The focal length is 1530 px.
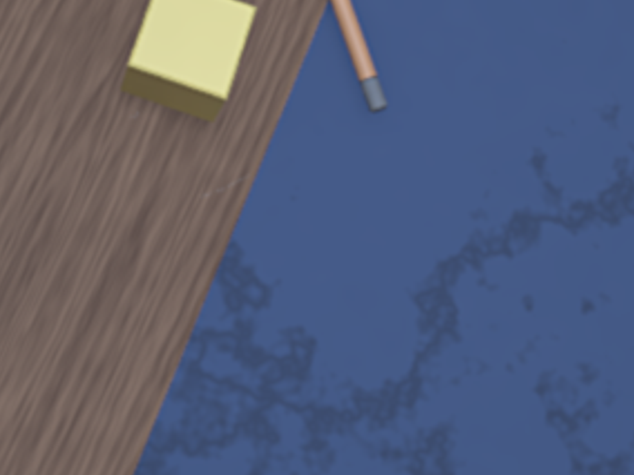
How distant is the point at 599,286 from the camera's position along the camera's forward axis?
69.3 centimetres

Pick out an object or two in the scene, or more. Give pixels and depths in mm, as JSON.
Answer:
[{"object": "cube", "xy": [188, 47], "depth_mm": 630}]

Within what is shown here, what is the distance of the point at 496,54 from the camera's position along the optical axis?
702mm

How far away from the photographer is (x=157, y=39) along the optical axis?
628 mm

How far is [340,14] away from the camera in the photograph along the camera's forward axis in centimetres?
68.2

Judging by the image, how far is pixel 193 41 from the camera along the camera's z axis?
630mm
